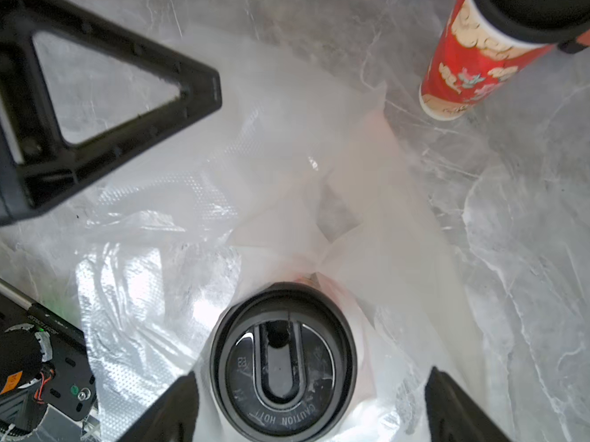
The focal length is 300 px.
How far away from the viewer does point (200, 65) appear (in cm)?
12.4

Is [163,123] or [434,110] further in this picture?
[434,110]

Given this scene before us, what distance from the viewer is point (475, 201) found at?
331 mm

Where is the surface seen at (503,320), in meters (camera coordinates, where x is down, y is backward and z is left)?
(0.102, -0.321, -0.231)

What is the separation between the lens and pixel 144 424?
7.9 cm

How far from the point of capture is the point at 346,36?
1.178ft

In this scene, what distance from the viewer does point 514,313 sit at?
0.320 meters

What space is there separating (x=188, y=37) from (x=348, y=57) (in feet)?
0.670

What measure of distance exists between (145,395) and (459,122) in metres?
0.470

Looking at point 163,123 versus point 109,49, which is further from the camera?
point 163,123

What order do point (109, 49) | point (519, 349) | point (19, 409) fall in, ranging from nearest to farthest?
point (109, 49)
point (519, 349)
point (19, 409)

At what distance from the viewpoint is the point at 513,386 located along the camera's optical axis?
317 millimetres

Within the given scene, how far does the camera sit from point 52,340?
375 mm

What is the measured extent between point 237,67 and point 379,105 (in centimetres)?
18.0

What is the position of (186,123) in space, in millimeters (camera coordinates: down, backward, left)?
(-38, -126, 45)

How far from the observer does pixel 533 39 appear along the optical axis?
17.7 cm

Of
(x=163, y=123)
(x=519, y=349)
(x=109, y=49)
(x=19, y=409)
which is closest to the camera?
(x=109, y=49)

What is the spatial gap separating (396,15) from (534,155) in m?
0.219

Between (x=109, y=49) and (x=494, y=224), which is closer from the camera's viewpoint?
(x=109, y=49)

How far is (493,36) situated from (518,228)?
8.48 inches

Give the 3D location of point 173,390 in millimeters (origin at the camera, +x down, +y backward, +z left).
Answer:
(47, -90, 36)

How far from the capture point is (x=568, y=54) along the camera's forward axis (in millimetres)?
327

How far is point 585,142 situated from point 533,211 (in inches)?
3.59
